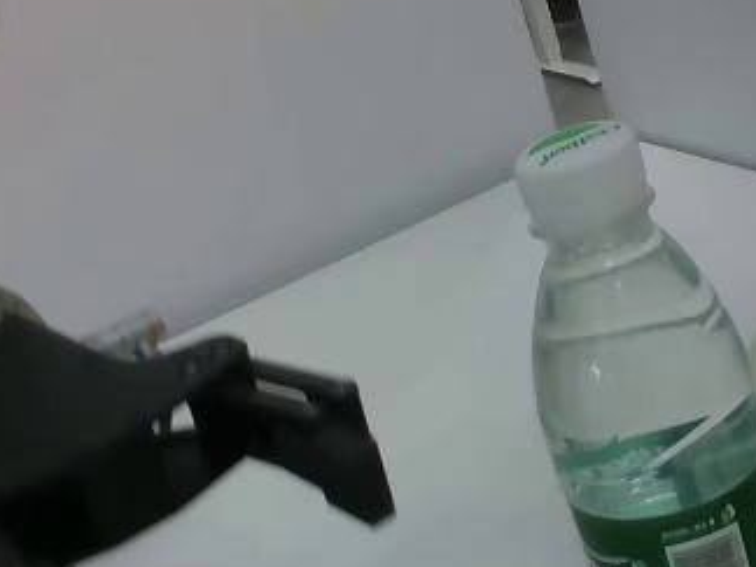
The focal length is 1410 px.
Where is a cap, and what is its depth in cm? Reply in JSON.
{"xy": [582, 178], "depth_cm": 35.1}
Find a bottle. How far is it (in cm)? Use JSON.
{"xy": [649, 411], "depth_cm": 37.4}
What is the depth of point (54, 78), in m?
0.800
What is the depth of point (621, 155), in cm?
35.3
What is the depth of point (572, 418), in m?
0.382
